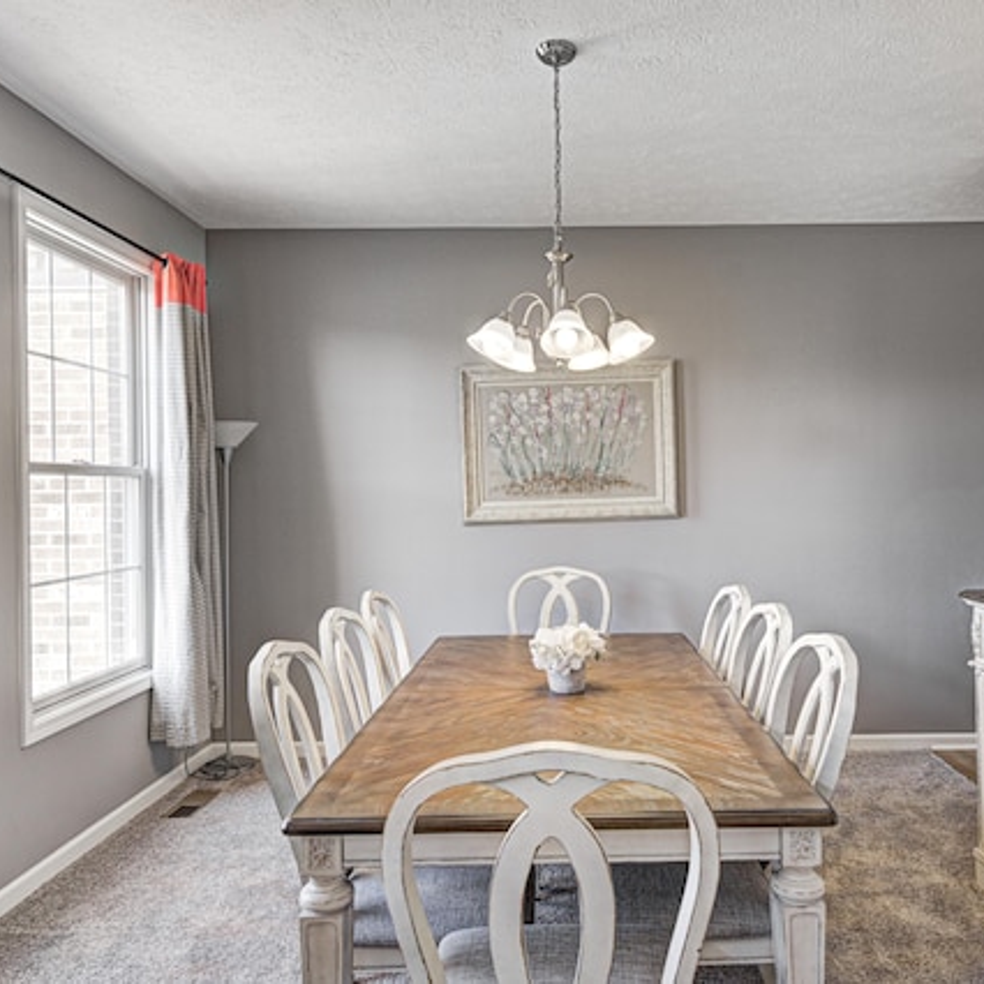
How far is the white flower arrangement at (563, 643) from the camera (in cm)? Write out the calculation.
Edges: (530, 652), (606, 641)
Real size ~ 22.1 cm
Size in the image = sqrt((606 - 530)**2 + (652 - 641)**2) = 77 px
Focal length ~ 820 px
Depth = focal length * real size / size in the image = 820 * 22.1 / 77 = 235.4 cm
